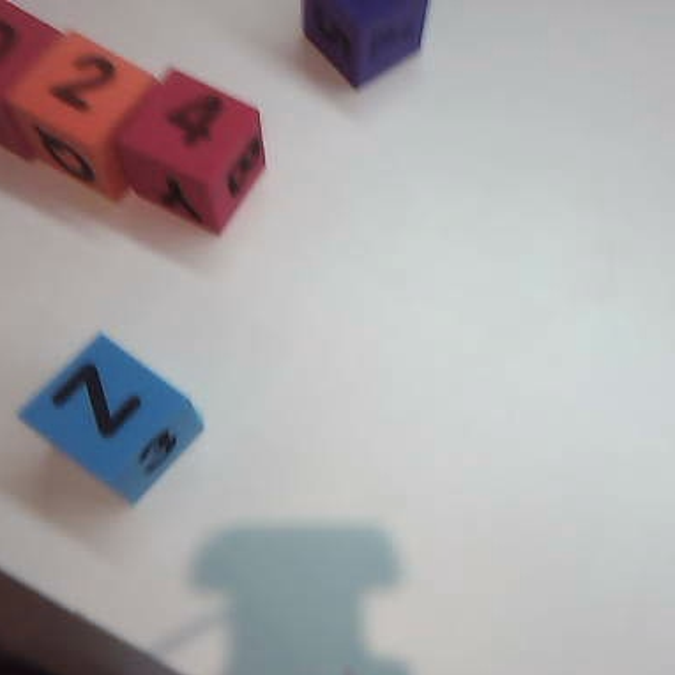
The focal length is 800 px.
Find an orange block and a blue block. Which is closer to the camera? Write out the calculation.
Orange block: pixel (75, 98), depth ≈ 39.4 cm
Blue block: pixel (106, 410), depth ≈ 34.9 cm
Compare the depths: 34.9 < 39.4
Closer to the camera: blue block
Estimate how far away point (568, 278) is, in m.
0.461
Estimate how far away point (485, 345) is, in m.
0.441
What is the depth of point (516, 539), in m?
0.410
